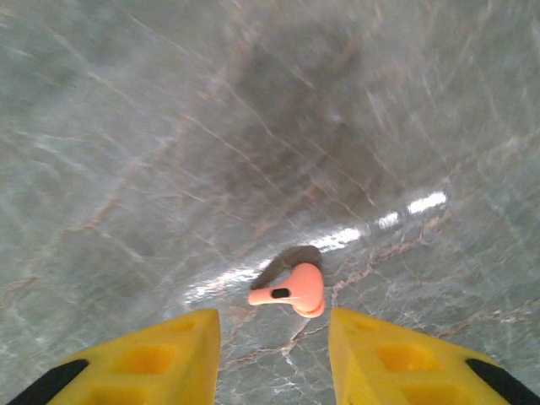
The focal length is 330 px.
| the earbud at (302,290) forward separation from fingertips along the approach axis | 1.0 in. |
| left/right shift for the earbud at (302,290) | Right: 0.4 in. |
